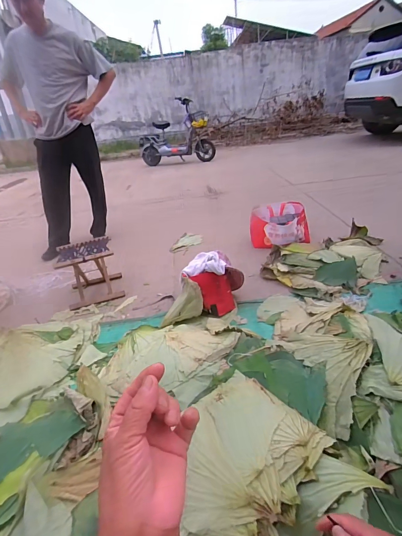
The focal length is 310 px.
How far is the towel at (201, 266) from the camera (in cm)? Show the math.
Edge pixels: (181, 271), (229, 264)
Actual size ≈ 24.0 cm
Apparent size = √((229 − 181)² + (271 − 264)²) = 49 px
Distance from the camera = focal length × actual size ÷ apparent size = 310 × 24.0 ÷ 49 = 151.8 cm
